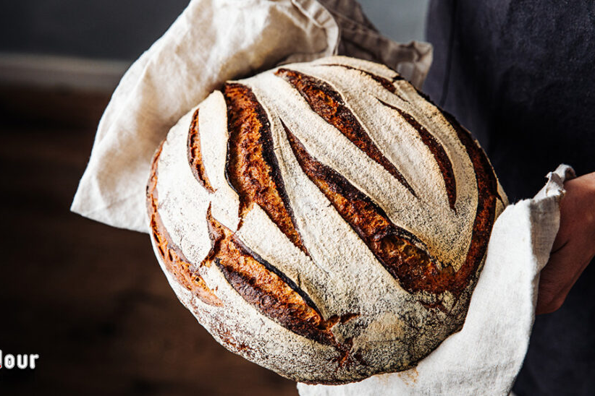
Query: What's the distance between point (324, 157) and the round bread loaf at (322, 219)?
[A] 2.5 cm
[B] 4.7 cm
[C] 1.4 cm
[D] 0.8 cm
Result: B
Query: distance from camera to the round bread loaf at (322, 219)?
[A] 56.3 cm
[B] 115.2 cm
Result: A
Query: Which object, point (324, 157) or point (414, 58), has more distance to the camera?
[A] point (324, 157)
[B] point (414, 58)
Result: B
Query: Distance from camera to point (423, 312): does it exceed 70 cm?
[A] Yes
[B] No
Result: B
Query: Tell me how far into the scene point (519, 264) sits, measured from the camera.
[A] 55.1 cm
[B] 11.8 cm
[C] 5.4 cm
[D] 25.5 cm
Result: A
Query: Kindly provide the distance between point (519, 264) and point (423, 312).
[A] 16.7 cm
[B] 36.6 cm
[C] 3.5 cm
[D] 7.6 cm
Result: D
